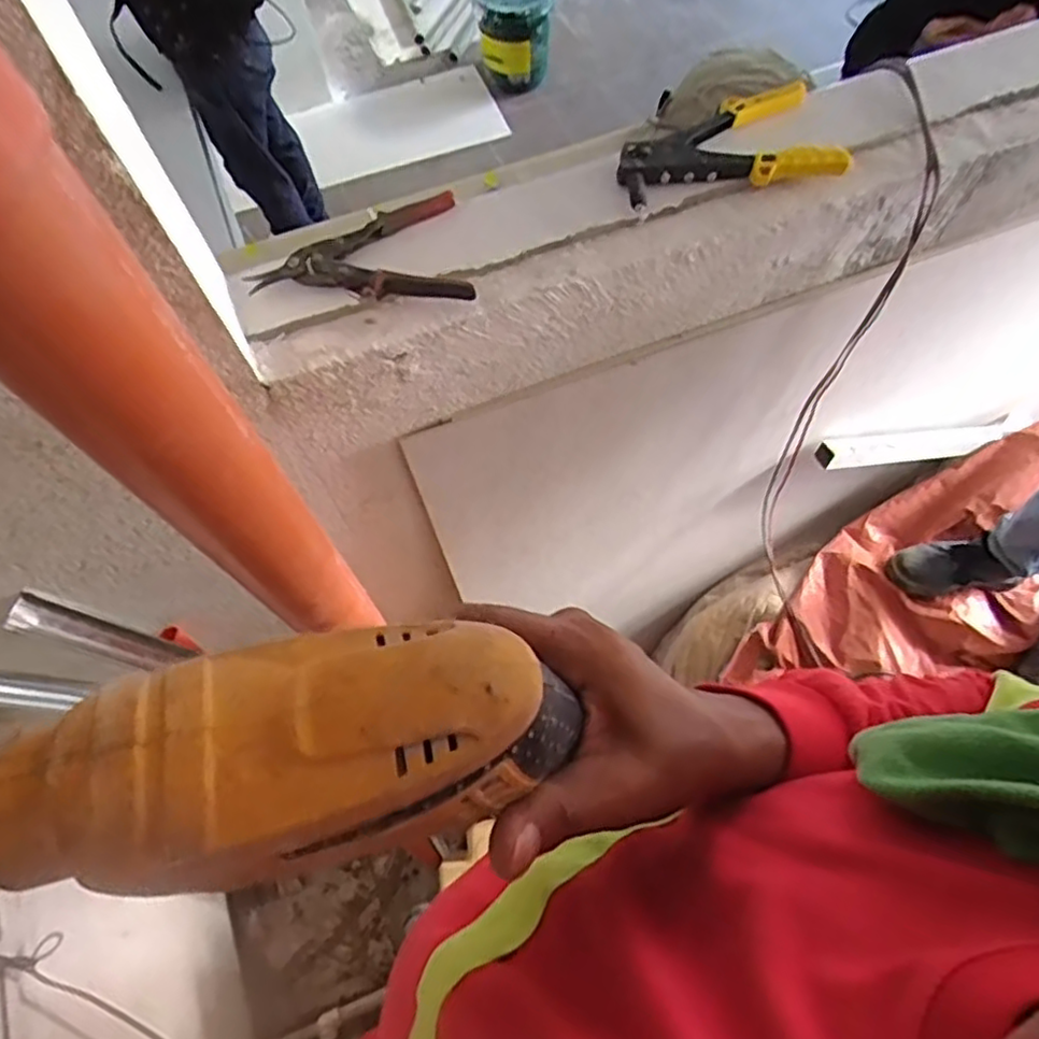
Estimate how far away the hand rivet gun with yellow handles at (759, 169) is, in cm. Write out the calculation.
Edges: (621, 186), (841, 147)
True size ≈ 24.9 cm
Apparent size = √((841 − 621)² + (186 − 147)²) = 223 px
Focal length ≈ 710 px
Depth = focal length × true size / apparent size = 710 × 24.9 / 223 = 79.3 cm
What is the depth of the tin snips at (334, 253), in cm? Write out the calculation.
Edges: (244, 277), (475, 298)
True size ≈ 24.4 cm
Apparent size = √((475 − 244)² + (298 − 277)²) = 232 px
Depth = focal length × true size / apparent size = 710 × 24.4 / 232 = 74.7 cm
